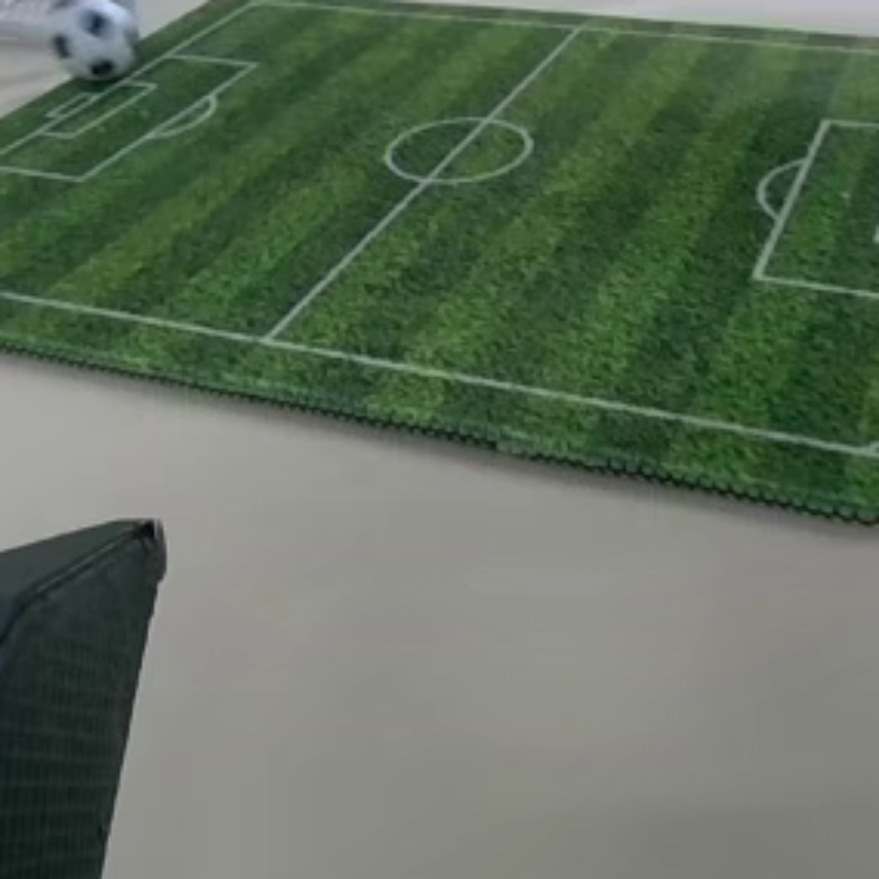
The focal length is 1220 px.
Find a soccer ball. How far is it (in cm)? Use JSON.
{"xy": [94, 29], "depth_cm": 31.7}
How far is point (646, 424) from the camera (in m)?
0.184
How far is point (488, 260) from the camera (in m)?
0.231
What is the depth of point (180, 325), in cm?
21.8
